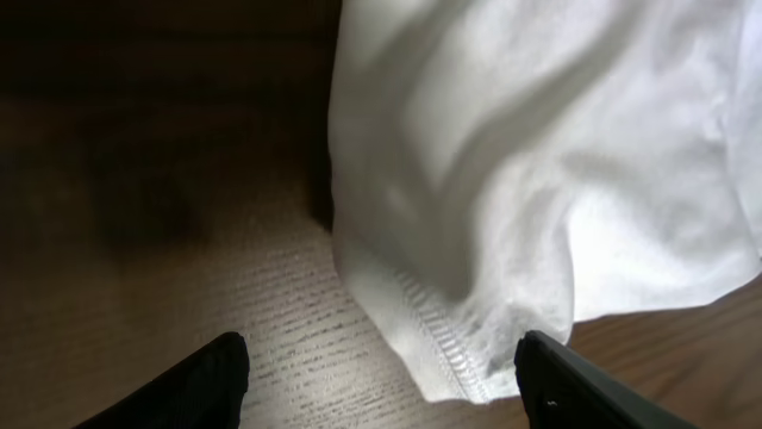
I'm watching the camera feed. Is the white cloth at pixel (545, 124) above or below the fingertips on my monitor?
In the 2D image, the white cloth at pixel (545, 124) is above the fingertips.
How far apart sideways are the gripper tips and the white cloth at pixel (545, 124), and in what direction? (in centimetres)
Just about 5.0 centimetres right.
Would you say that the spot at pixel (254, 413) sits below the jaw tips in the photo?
Yes.
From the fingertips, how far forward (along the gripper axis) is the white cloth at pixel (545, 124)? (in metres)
The white cloth at pixel (545, 124): 0.046 metres.
